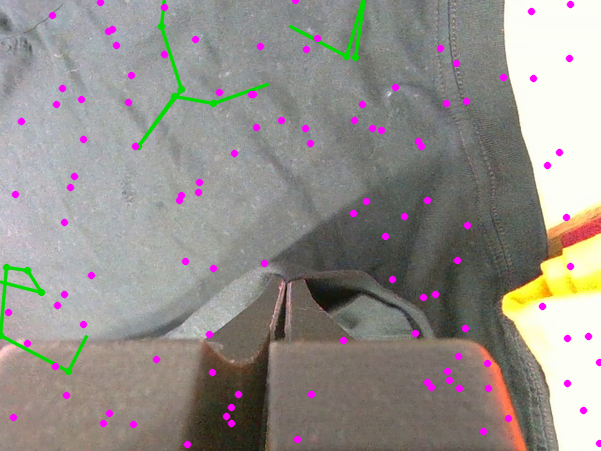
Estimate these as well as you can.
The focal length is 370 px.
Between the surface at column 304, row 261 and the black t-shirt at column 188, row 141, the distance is 11.3 cm.
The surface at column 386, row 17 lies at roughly 17.3 cm from the camera.
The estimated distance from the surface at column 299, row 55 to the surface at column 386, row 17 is 4.9 cm.
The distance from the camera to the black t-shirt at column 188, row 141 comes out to 25.0 cm.
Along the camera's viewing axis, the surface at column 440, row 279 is 20.3 cm out.
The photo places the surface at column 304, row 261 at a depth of 24.0 cm.
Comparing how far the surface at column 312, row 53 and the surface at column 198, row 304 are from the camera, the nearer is the surface at column 312, row 53.
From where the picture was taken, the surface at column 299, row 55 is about 19.7 cm away.
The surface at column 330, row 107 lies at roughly 19.9 cm from the camera.
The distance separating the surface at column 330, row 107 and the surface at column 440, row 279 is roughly 11.2 cm.
